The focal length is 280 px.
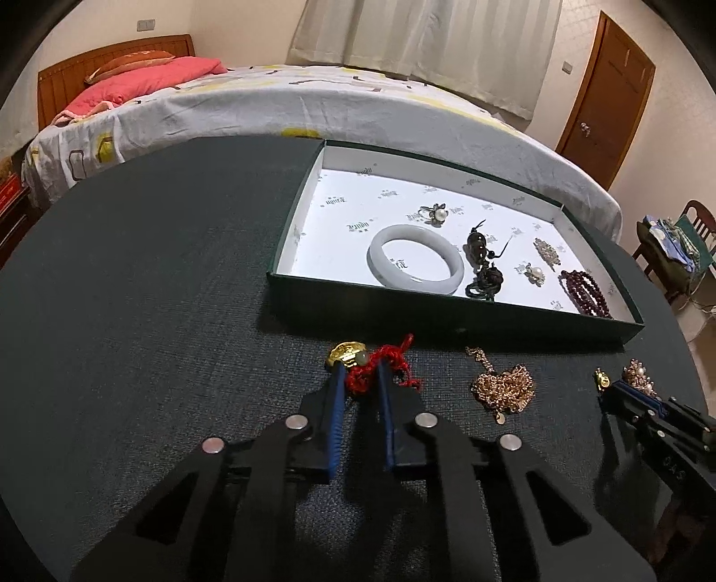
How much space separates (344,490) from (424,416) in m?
0.056

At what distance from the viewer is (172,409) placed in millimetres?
102

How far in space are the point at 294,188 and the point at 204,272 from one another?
0.453 feet

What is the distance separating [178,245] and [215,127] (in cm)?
40.8

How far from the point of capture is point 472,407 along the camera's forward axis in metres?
0.130

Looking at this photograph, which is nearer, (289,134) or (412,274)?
(412,274)

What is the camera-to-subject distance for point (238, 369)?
12.4 cm

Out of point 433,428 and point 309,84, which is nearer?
point 433,428

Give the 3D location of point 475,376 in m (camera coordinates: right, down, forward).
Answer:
(0.065, 0.044, 0.143)

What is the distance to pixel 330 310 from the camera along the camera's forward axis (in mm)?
137

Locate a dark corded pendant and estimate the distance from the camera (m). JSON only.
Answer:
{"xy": [483, 278], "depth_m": 0.189}

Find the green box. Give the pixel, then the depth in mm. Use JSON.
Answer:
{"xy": [403, 314], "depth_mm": 137}

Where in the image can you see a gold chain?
[504, 387]

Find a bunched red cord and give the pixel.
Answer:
(358,384)

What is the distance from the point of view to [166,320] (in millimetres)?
133

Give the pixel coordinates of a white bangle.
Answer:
(414,260)

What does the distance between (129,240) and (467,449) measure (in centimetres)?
26.9

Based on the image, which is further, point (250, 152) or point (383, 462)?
point (250, 152)

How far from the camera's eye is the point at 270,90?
15.31 inches

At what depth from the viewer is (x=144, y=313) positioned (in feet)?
0.431

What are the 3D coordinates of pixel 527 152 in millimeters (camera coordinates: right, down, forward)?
(338, -300, 423)

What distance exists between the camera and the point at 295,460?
0.063m

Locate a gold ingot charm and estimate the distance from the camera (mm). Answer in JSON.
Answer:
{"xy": [346, 352], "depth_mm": 134}
